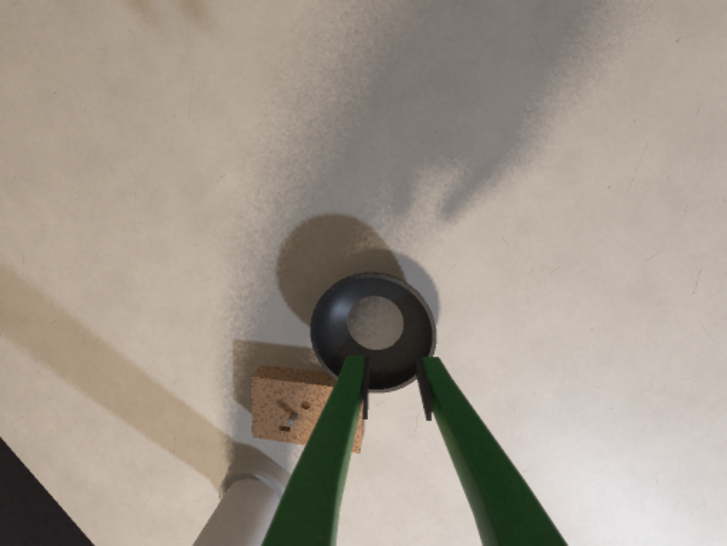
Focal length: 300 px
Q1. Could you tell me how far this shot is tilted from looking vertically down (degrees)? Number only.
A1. 14

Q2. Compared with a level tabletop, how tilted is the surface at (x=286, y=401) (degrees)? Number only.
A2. 0

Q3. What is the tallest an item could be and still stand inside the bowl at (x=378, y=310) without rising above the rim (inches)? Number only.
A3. 1.2

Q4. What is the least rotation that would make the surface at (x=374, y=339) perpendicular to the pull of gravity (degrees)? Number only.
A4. 0

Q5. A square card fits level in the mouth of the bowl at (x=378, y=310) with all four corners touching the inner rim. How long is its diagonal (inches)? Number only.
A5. 4.2

